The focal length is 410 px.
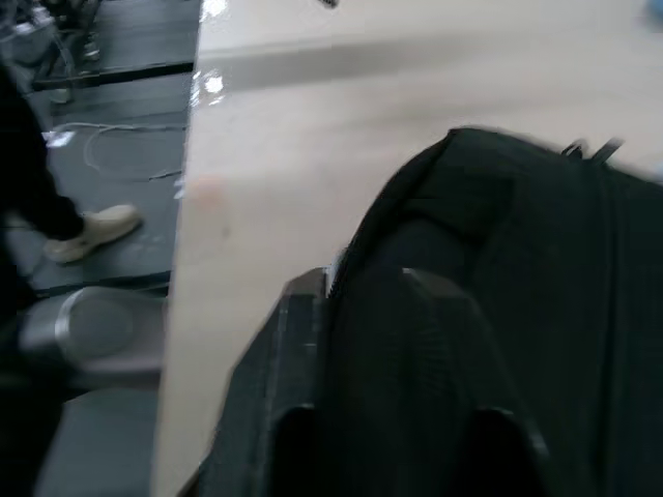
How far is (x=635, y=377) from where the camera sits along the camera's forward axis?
14.7 cm

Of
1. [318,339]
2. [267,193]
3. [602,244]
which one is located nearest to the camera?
[318,339]

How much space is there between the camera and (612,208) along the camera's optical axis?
191 millimetres

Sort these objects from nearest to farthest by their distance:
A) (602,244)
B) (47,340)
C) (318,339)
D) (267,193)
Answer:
(318,339) < (602,244) < (267,193) < (47,340)

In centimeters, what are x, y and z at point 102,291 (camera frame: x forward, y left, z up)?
(42.0, 23.8, -4.8)

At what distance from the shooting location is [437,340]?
0.069m

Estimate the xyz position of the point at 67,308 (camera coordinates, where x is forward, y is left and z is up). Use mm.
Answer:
(391, 255, -61)

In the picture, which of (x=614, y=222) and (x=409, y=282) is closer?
(x=409, y=282)

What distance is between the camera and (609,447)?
14.0cm

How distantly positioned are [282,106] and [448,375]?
28.6cm

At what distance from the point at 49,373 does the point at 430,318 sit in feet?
1.401

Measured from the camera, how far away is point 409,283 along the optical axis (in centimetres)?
8.8

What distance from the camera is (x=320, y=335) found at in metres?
0.069

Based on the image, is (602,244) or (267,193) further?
(267,193)

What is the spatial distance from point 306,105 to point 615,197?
0.705 feet

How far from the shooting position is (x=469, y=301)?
81mm

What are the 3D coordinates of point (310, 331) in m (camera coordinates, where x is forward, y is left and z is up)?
(0.069, 0.003, -0.015)

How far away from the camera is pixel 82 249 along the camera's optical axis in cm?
117.0

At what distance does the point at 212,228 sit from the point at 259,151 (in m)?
0.070

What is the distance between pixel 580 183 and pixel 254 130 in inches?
8.22

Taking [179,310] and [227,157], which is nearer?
[179,310]

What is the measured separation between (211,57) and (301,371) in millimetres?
372

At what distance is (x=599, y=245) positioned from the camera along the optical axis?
177 mm
